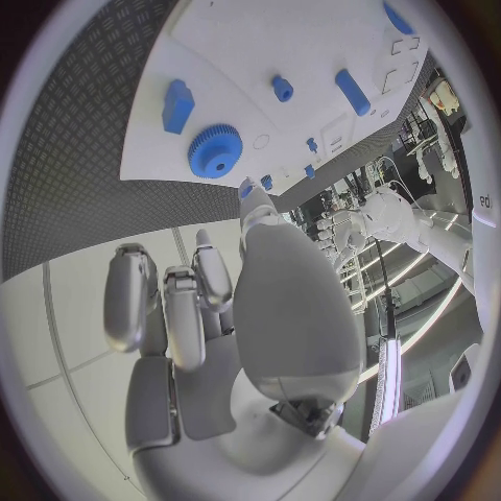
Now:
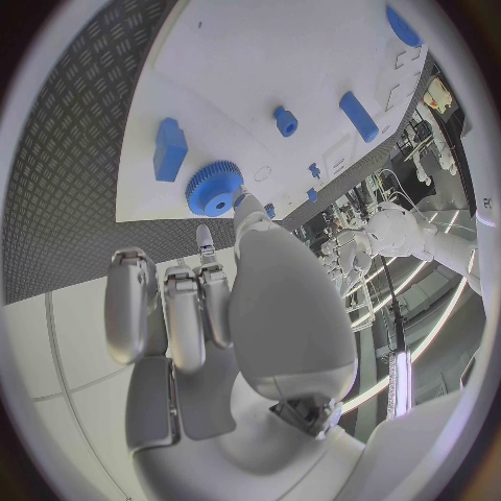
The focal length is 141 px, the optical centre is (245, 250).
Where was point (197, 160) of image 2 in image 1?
[201, 120]
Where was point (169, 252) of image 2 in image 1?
[169, 218]
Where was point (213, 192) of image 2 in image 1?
[214, 153]
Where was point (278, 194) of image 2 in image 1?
[275, 166]
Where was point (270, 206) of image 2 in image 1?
[268, 177]
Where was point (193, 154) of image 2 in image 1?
[197, 114]
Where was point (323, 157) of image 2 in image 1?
[320, 132]
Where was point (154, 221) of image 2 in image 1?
[156, 183]
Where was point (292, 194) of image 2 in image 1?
[290, 167]
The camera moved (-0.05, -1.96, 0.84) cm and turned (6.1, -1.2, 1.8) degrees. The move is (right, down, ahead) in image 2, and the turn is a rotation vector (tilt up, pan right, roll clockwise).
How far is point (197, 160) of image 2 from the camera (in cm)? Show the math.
Same point in image 1: (201, 120)
Lens distortion: too large to triangulate
Depth ≈ 10.3 cm
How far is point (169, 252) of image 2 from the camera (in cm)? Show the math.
Same point in image 1: (169, 218)
Lens distortion: too large to triangulate
Depth ≈ 23.0 cm
